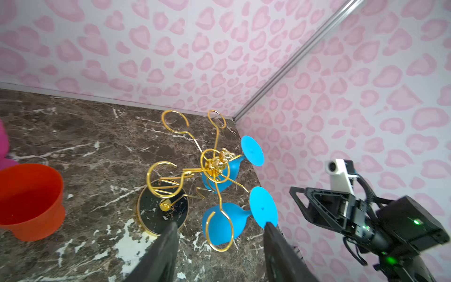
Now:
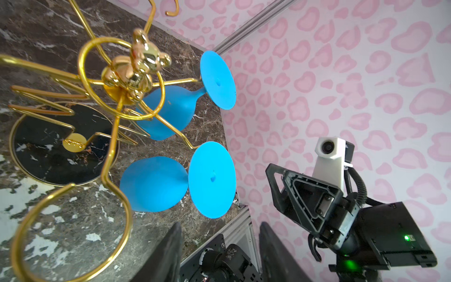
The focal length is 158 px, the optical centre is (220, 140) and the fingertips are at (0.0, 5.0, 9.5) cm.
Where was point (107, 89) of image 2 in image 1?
[208, 171]
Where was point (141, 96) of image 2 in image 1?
[221, 171]
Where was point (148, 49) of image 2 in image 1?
[226, 153]
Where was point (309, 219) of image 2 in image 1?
[334, 220]
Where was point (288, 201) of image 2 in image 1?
[314, 211]
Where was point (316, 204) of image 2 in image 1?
[337, 208]
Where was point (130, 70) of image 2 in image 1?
[219, 162]
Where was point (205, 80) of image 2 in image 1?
[244, 151]
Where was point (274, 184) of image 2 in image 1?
[299, 201]
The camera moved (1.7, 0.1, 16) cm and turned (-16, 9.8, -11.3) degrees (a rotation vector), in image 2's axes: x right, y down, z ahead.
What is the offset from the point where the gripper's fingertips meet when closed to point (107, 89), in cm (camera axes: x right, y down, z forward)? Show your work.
Same point in image 1: (208, 171)
Lens distortion: small
Without the rotation = (208, 171) rotated by (16, -9.8, 11.3) degrees = (179, 121)
Parallax in x = 179 - 107 = 72 px
Pixels from centre = 179 - 220 = -41 px
Depth = (focal length * move right - pixels from centre * move ahead) / parallax = (158 * 1.7 - (-41) * 16) / 72 = (268.6 - (-656)) / 72 = 924.6 / 72 = 12.8 cm
Right of the camera ≈ -9.1 cm
Down from the camera ≈ -3.9 cm
From the fingertips = (right, down, depth) - fingertips = (-9.1, -3.9, 12.8) - (0.0, 5.0, 9.5) = (-9.1, -8.9, 3.3) cm
If I closed now, would that point be between the fingertips? no
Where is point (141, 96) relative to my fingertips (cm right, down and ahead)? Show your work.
Same point in image 1: (221, 171)
Lens distortion: small
Without the rotation = (221, 171) rotated by (16, -9.8, 11.3) degrees = (192, 124)
Parallax in x = 192 - 141 = 51 px
Pixels from centre = 192 - 220 = -28 px
Depth = (focal length * move right - pixels from centre * move ahead) / parallax = (158 * 1.7 - (-28) * 16) / 51 = (268.6 - (-448)) / 51 = 716.6 / 51 = 14.1 cm
Right of the camera ≈ -7.0 cm
Down from the camera ≈ -3.7 cm
From the fingertips = (right, down, depth) - fingertips = (-7.0, -3.7, 14.1) - (0.0, 5.0, 9.5) = (-7.0, -8.7, 4.6) cm
If I closed now, would that point be between the fingertips? no
